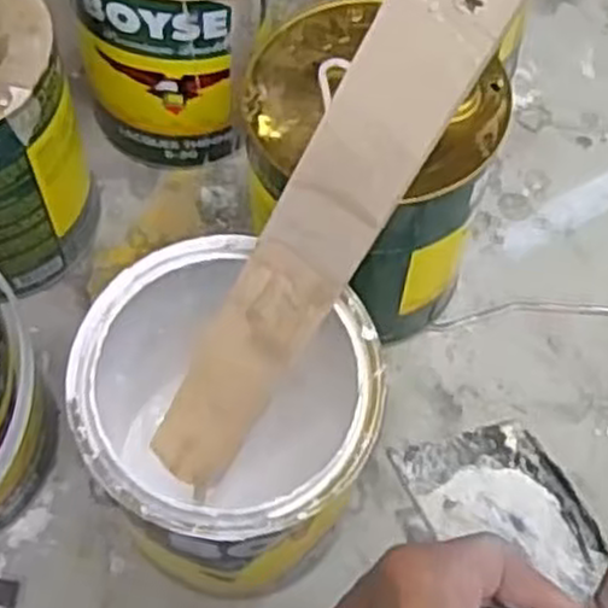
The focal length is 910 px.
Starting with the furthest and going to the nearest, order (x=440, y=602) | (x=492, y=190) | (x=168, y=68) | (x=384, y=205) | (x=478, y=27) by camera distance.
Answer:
(x=492, y=190) > (x=168, y=68) > (x=384, y=205) > (x=478, y=27) > (x=440, y=602)

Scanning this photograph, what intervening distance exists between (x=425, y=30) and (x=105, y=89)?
40.0 centimetres

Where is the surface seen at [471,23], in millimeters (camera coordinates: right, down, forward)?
(69, -117, 376)

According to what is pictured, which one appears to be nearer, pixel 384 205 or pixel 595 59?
pixel 384 205

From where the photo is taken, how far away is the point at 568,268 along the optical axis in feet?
2.486

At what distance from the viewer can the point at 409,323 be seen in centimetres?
71.3

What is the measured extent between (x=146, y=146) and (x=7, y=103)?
0.204 metres

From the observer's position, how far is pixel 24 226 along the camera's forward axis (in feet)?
2.111

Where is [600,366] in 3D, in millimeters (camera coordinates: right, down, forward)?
(224, 46, 708)

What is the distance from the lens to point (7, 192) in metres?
0.600

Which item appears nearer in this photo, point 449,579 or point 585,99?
point 449,579

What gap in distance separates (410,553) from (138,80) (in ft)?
1.518

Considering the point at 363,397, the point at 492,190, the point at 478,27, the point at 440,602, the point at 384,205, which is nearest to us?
the point at 440,602

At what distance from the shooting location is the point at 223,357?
1.717 feet

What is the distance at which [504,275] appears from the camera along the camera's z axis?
748 mm

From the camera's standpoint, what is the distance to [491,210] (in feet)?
2.532

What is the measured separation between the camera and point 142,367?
0.605m

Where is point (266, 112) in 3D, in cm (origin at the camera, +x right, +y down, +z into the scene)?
(-2.4, -11.8, 55.3)

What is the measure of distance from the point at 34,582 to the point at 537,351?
0.404m

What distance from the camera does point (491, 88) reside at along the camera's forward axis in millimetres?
566

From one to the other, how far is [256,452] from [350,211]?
0.262 meters

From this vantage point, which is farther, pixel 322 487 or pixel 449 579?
pixel 322 487

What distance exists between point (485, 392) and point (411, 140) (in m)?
0.328
